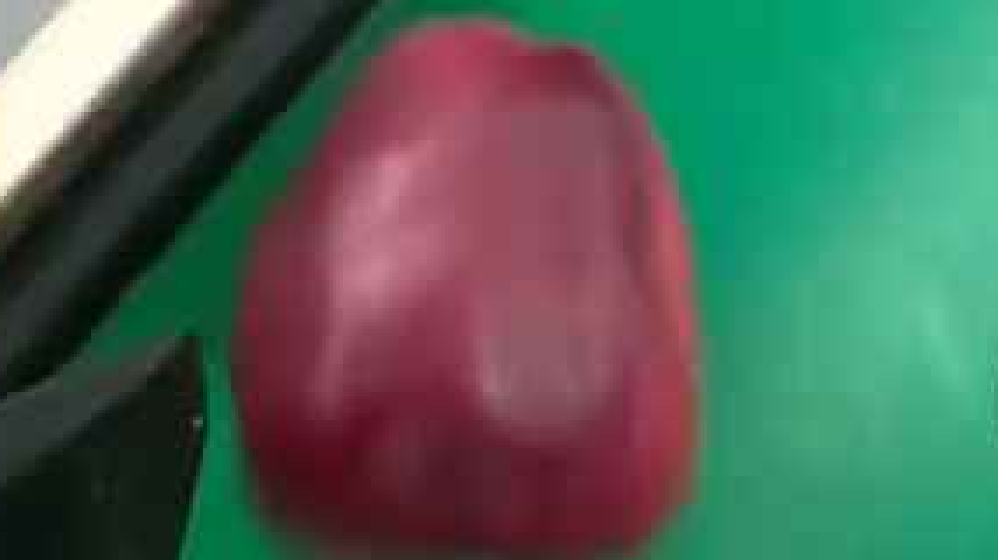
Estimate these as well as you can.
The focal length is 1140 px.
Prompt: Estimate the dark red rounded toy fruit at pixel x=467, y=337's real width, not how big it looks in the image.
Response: about 0.059 metres

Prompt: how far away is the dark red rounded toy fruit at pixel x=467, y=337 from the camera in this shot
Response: about 0.128 metres

